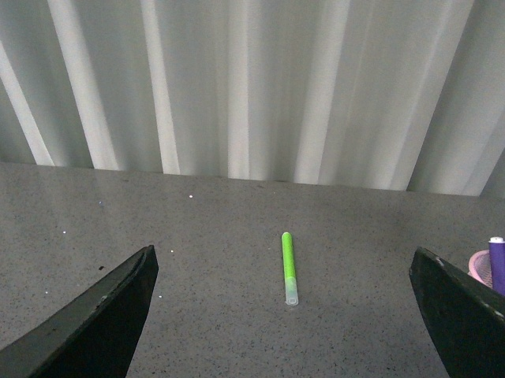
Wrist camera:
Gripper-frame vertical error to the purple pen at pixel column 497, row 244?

6.1 in down.

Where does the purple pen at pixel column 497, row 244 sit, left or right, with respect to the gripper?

Right.

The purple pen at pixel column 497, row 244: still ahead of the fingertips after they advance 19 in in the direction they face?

No.

